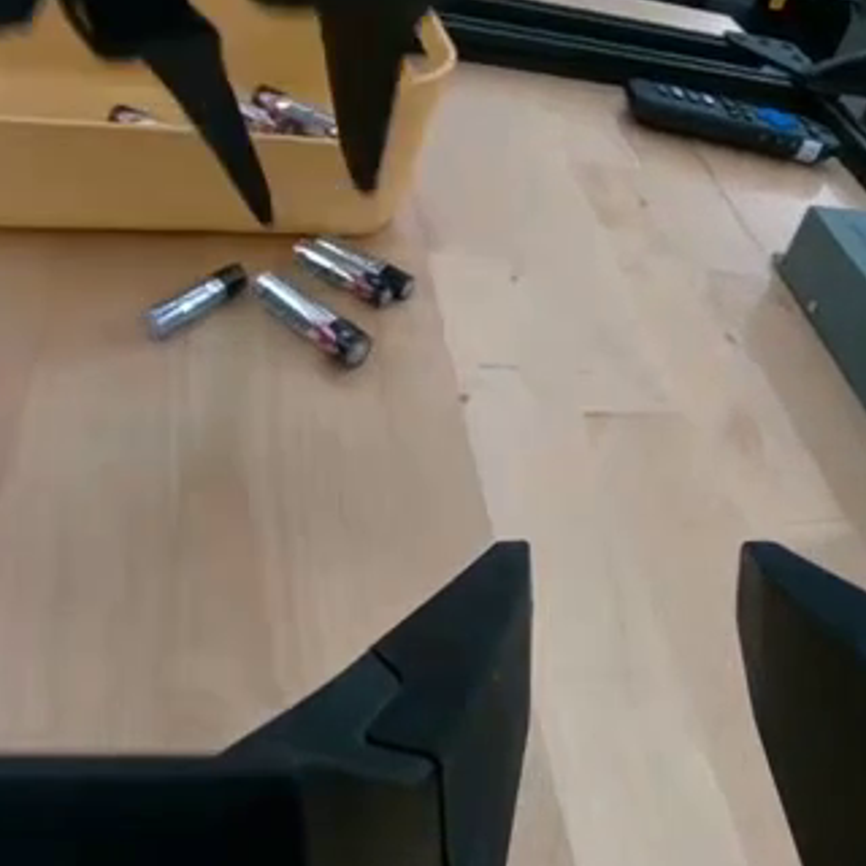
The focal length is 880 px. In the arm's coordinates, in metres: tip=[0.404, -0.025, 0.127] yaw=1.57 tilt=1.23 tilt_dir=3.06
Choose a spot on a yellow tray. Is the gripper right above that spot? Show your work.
Yellow tray: pixel (14, 155)
Going straight down, the gripper lands: below the image
Offset right in the image: about -0.183 m
Offset up in the image: about 0.212 m
Image right, in the arm's axes = (cos(yaw), sin(yaw)) = (cos(1.57), sin(1.57)) = (0.001, 1.000)
Image up, in the arm's axes = (-sin(yaw), cos(yaw)) = (-1.000, 0.001)
Move = offset right * image right + offset up * image up = -0.183 * (0.001, 1.000) + 0.212 * (-1.000, 0.001) = (-0.212, -0.183) m
Target = tip + move = (0.404, -0.025) + (-0.212, -0.183) = (0.192, -0.208) m
Length of the move = sqrt((-0.212)^2 + (-0.183)^2) = 0.280 m
Lined up (within 0.02 m)? 0.280 >= 0.02, so no
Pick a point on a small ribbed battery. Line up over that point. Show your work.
Small ribbed battery: pixel (339, 263)
Going straight down, the gripper lands: below the image
Offset right in the image: about -0.075 m
Offset up in the image: about 0.233 m
Image right, in the arm's axes = (cos(yaw), sin(yaw)) = (cos(1.57), sin(1.57)) = (0.001, 1.000)
Image up, in the arm's axes = (-sin(yaw), cos(yaw)) = (-1.000, 0.001)
Move = offset right * image right + offset up * image up = -0.075 * (0.001, 1.000) + 0.233 * (-1.000, 0.001) = (-0.233, -0.075) m
Target = tip + move = (0.404, -0.025) + (-0.233, -0.075) = (0.171, -0.100) m
Length of the move = sqrt((-0.233)^2 + (-0.075)^2) = 0.245 m
Lined up before moving (within 0.02 m)? 0.245 >= 0.02, so no
